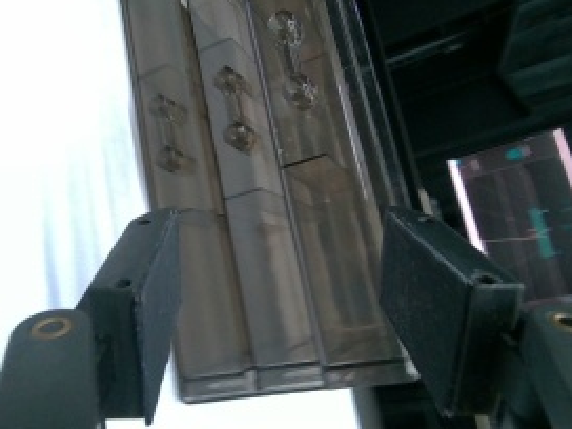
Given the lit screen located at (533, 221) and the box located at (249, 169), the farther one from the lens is the lit screen.
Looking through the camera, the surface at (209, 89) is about 19.9 cm away.
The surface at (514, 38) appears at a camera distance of 188.2 cm.
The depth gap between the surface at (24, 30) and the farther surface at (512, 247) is 134.5 cm.
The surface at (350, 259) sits 17.7 cm from the camera.
